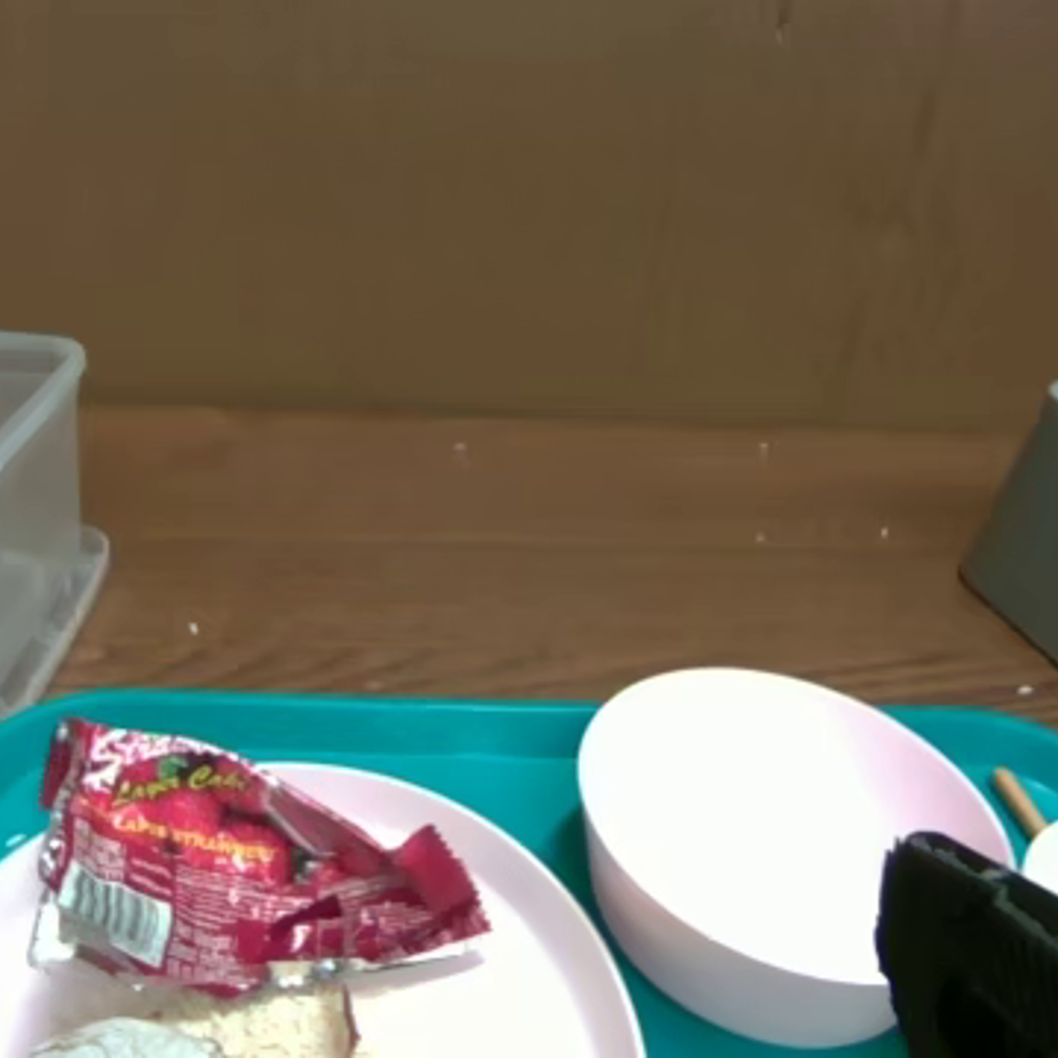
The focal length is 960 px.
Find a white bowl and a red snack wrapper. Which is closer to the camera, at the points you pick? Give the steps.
White bowl: pixel (762, 783), depth ~ 32.1 cm
Red snack wrapper: pixel (213, 880), depth ~ 26.6 cm
Depths: 26.6 < 32.1
Answer: red snack wrapper
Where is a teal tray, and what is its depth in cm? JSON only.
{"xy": [489, 750], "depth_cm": 34.6}
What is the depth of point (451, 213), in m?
0.563
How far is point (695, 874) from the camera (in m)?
0.300
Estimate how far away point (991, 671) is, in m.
0.415
